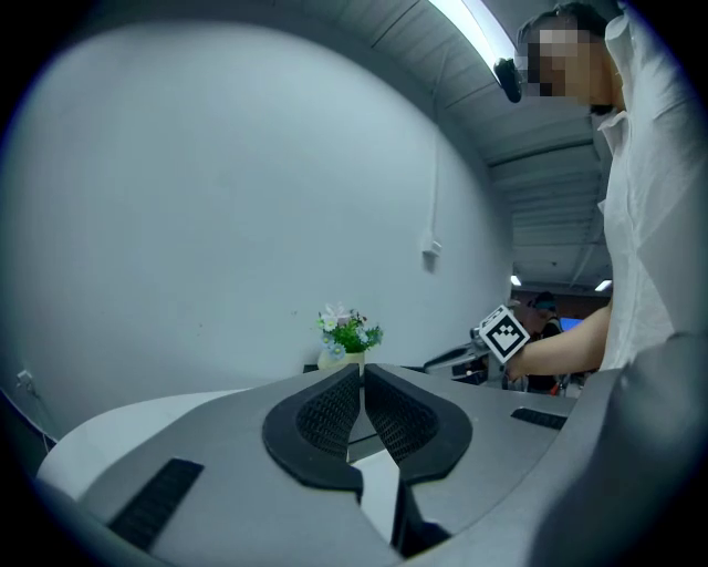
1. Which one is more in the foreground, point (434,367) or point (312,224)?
point (434,367)
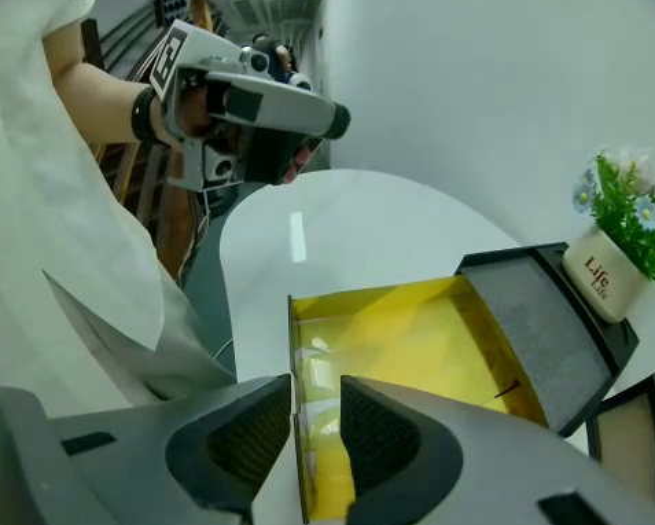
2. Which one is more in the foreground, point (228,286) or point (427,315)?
point (427,315)
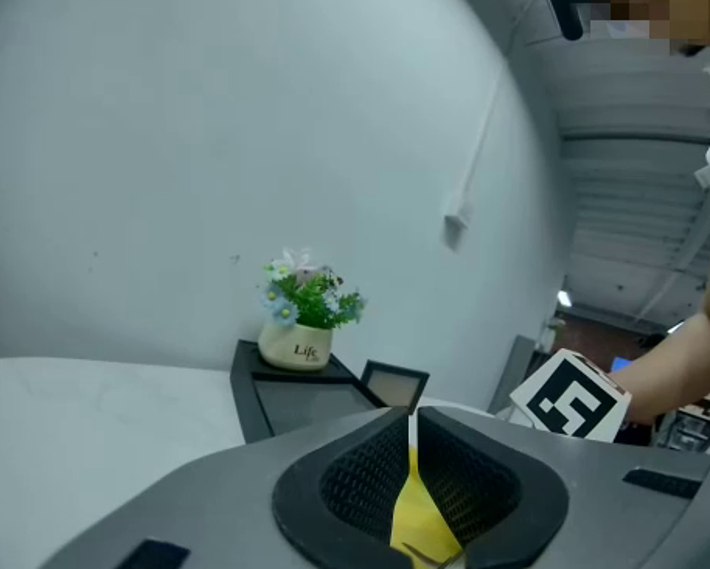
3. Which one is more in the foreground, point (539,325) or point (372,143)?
point (372,143)
